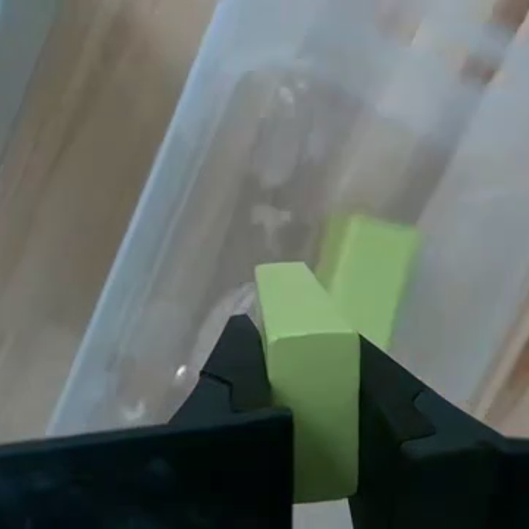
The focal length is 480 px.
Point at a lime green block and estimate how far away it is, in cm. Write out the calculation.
Position in the image: (371, 244)
Endpoints: (318, 265), (404, 290)
Span in pixels = √((404 − 318)² + (290 − 265)²) = 90 px
True span ≈ 3.7 cm
Distance = focal length × true span ÷ span in pixels = 480 × 3.7 ÷ 90 = 19.7 cm
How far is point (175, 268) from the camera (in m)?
0.213
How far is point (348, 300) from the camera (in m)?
0.192
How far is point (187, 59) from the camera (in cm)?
19.9
